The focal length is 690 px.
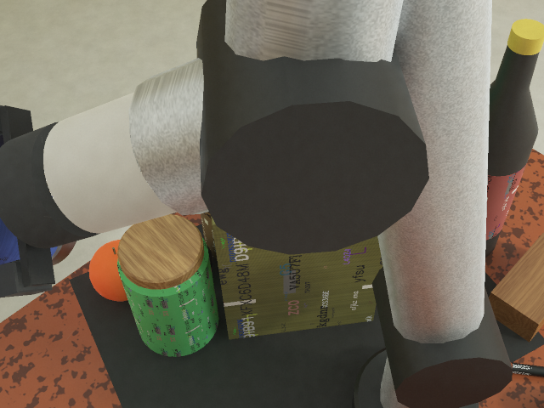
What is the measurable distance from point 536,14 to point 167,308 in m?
2.459

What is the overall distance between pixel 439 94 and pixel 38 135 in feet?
0.656

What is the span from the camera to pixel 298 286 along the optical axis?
69.0cm

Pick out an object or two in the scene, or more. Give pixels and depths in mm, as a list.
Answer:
- block (536,286): 744 mm
- jar (169,285): 640 mm

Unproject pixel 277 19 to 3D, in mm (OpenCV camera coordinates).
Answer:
(2, -68, 254)

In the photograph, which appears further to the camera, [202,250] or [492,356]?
[202,250]

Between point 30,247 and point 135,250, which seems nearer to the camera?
point 30,247

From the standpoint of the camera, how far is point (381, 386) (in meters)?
0.672

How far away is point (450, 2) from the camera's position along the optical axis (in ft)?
0.932

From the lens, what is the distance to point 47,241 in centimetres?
36.6

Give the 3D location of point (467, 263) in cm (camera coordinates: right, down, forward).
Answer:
(12.5, 3.8, 44.1)

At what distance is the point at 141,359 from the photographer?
0.742m

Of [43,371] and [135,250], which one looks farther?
[43,371]

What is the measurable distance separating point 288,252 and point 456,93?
0.356 ft

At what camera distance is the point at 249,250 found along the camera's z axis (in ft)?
2.078

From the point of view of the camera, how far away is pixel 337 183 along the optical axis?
0.279 meters

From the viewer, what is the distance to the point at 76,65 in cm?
254.0

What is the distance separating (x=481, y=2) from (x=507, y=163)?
0.415 metres
